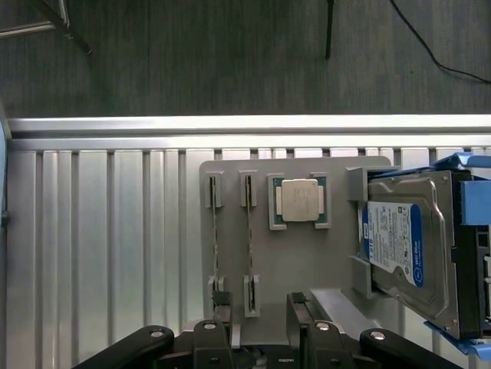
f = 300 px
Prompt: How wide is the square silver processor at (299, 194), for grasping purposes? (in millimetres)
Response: Roughly 40 millimetres.

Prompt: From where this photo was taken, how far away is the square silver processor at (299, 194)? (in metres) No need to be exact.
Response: Roughly 0.31 metres.

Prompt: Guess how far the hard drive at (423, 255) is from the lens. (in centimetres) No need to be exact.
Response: That's 20 centimetres.

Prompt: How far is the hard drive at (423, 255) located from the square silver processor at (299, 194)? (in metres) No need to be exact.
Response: Straight line: 0.13 metres.

